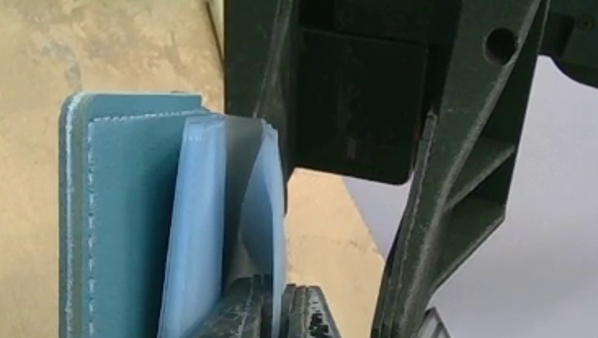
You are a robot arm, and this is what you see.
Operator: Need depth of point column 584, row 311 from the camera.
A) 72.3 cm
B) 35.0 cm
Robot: A) 72.3 cm
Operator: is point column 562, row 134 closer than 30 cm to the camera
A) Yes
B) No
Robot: B) No
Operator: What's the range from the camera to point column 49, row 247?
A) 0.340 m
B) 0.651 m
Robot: A) 0.340 m
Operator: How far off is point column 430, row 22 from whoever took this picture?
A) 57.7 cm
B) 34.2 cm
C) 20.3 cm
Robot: C) 20.3 cm
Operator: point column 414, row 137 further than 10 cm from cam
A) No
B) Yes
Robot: B) Yes
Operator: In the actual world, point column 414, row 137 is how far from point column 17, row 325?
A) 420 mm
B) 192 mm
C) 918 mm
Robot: B) 192 mm
